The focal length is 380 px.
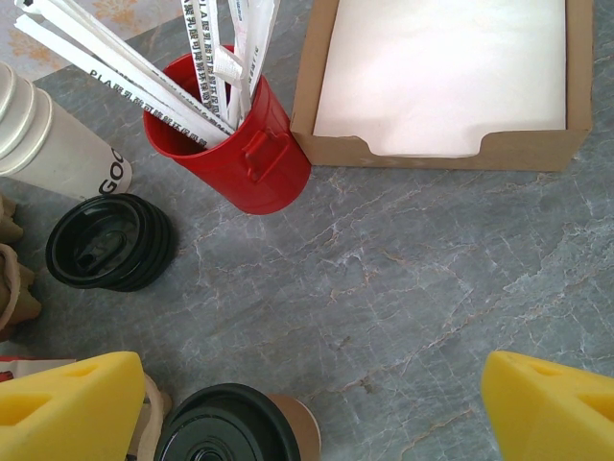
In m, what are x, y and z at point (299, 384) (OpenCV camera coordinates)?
(-0.009, 0.124, 0.294)

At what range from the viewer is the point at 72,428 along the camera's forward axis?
67mm

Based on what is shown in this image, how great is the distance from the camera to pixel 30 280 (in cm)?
41.2

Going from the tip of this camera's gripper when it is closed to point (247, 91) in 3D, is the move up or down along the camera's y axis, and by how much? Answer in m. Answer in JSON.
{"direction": "up", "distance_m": 0.111}

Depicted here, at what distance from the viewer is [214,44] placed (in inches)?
10.53

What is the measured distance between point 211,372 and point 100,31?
272mm

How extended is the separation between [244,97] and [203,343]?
220 millimetres

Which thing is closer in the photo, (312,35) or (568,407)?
(568,407)

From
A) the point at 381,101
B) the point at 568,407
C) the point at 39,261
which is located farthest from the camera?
the point at 39,261

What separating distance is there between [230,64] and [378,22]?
0.26 meters

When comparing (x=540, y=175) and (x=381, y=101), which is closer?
(x=540, y=175)

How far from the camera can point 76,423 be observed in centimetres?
6.8

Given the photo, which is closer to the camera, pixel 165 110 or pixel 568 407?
pixel 568 407

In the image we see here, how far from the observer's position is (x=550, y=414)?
0.225ft

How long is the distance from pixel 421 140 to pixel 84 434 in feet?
0.97

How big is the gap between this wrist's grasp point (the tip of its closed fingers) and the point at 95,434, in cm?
4.8

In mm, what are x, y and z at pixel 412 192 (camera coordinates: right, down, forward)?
(85, -29, 314)

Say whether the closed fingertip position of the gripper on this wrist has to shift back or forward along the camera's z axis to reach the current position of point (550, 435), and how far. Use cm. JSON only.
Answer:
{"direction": "back", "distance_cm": 2.5}

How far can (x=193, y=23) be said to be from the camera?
257 millimetres

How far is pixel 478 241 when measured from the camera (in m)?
0.28

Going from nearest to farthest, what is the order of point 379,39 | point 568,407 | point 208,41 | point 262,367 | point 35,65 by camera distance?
1. point 568,407
2. point 208,41
3. point 262,367
4. point 379,39
5. point 35,65

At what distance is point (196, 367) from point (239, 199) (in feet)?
0.50

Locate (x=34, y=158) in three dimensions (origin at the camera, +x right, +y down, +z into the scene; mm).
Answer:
(-237, -59, 318)

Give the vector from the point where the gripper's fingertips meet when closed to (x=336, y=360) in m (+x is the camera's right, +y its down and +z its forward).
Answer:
(0.019, 0.068, 0.198)

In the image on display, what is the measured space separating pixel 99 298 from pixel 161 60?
0.30 m

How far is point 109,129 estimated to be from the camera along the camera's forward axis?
46.0cm

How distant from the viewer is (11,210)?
0.46m
